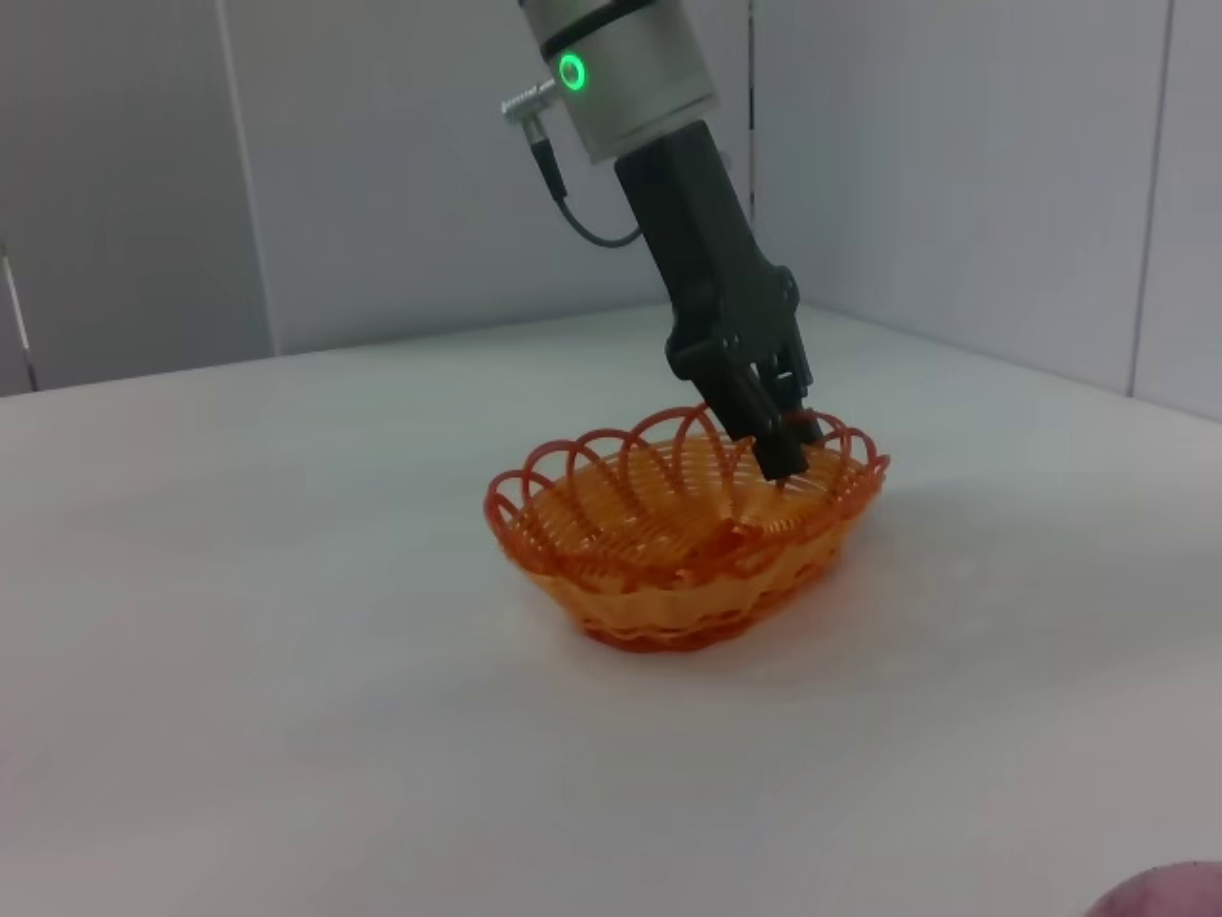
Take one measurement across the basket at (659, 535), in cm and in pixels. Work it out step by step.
Actual span ≈ 14.0 cm
Opposite edges: (528, 573), (884, 474)
Span in pixels = √((884 - 528)² + (573 - 474)²) = 370 px
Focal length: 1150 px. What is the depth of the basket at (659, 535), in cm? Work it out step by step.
Depth = focal length × actual span / span in pixels = 1150 × 14.0 / 370 = 43.5 cm
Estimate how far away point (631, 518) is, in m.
0.464
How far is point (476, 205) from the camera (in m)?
0.895
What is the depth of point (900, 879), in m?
0.287
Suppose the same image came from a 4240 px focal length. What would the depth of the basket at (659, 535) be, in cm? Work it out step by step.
Depth = focal length × actual span / span in pixels = 4240 × 14.0 / 370 = 160.4 cm
